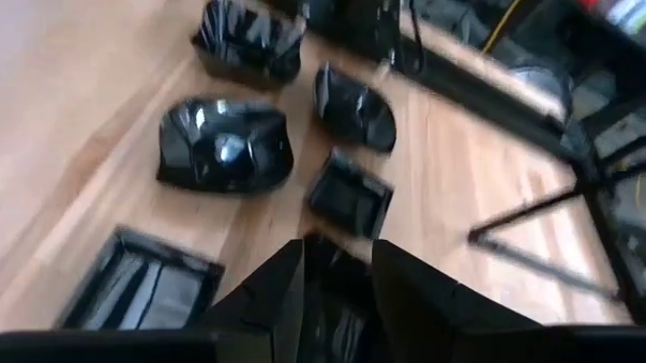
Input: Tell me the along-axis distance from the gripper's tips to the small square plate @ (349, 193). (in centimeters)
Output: 15.5 cm
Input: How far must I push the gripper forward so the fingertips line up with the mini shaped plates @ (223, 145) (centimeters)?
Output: 12.8 cm
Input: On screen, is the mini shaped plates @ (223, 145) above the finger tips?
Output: yes
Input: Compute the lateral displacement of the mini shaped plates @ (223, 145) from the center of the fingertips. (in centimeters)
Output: left 6.7 cm
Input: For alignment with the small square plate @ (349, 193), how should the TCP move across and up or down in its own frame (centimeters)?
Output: right 2.1 cm, then down 3.9 cm
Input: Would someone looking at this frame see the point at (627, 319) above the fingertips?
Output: no
